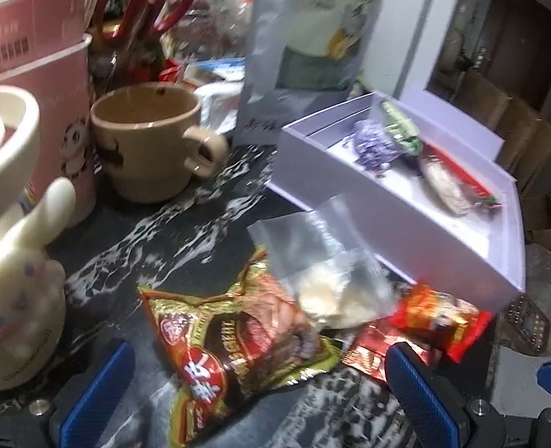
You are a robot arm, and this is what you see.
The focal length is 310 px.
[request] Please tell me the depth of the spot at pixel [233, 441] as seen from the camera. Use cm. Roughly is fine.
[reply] Depth: 13 cm.
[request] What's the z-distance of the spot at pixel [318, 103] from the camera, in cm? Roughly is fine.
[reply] 31 cm or so.
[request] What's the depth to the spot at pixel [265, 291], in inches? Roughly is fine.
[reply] Roughly 5 in.
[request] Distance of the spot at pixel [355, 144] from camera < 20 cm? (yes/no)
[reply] no
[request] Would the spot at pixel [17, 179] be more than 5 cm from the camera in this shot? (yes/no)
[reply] yes
